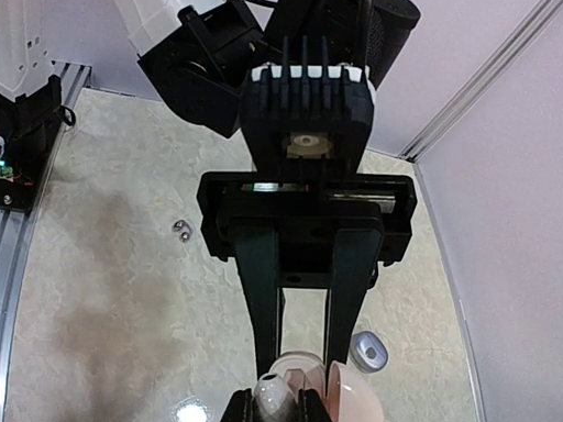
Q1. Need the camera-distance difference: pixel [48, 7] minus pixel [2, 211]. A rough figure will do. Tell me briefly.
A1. In this image, pixel [48, 7] is behind pixel [2, 211] by roughly 78 millimetres.

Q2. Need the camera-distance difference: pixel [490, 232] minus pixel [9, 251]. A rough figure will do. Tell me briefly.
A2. In this image, pixel [490, 232] is behind pixel [9, 251] by roughly 256 millimetres.

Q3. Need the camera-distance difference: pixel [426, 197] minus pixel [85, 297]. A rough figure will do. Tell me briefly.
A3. In this image, pixel [426, 197] is behind pixel [85, 297] by roughly 407 millimetres.

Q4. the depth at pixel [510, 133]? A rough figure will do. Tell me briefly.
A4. The depth of pixel [510, 133] is 614 millimetres.

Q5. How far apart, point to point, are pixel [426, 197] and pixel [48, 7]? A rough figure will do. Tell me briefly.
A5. Pixel [48, 7] lies at a distance from pixel [426, 197] of about 842 millimetres.

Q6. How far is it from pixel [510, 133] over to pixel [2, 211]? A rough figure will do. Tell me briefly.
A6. The vector from pixel [510, 133] to pixel [2, 211] has a length of 845 millimetres.

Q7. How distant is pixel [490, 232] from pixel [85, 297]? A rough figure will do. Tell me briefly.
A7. The vector from pixel [85, 297] to pixel [490, 232] has a length of 677 millimetres.

